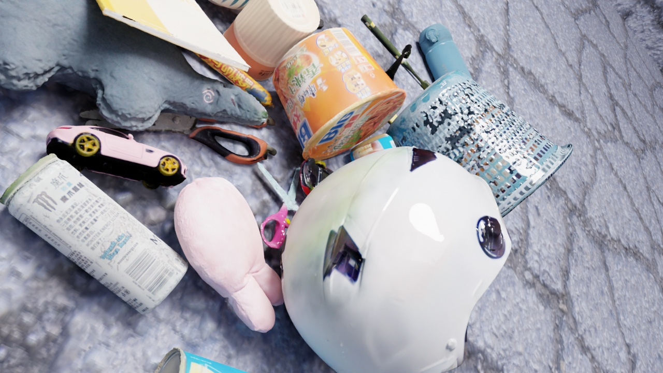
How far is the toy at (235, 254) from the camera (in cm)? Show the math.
Edges: (197, 178), (259, 332)
Actual size across the view ≈ 16.2 cm
Size in the image = sqrt((259 - 197)^2 + (332 - 178)^2) = 166 px
Focal length ≈ 480 px
Depth = focal length * actual size / size in the image = 480 * 16.2 / 166 = 46.8 cm
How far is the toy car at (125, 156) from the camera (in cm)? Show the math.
Edges: (47, 136), (185, 172)
Actual size across the view ≈ 13.2 cm
Size in the image = sqrt((185 - 47)^2 + (172 - 136)^2) = 143 px
Depth = focal length * actual size / size in the image = 480 * 13.2 / 143 = 44.3 cm
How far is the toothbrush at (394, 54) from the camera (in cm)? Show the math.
Edges: (363, 14), (427, 87)
Actual size across the view ≈ 17.4 cm
Size in the image = sqrt((427 - 363)^2 + (87 - 14)^2) = 97 px
Depth = focal length * actual size / size in the image = 480 * 17.4 / 97 = 86.1 cm
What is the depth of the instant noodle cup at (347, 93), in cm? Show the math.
Edges: (303, 158), (398, 86)
Actual size across the view ≈ 15.1 cm
Size in the image = sqrt((398 - 303)^2 + (158 - 86)^2) = 119 px
Depth = focal length * actual size / size in the image = 480 * 15.1 / 119 = 60.9 cm
